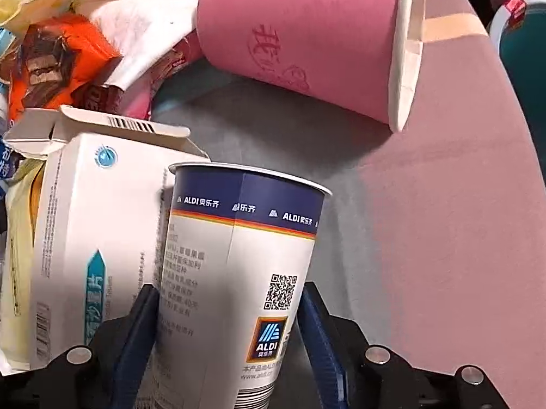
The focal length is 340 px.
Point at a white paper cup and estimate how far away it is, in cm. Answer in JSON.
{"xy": [241, 227], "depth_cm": 8.9}
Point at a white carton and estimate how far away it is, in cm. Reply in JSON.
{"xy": [108, 180], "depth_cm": 11.9}
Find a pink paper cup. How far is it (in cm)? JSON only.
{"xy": [329, 28], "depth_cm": 9.1}
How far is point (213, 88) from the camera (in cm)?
16.6
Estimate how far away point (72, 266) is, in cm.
10.9
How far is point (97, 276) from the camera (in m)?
0.112
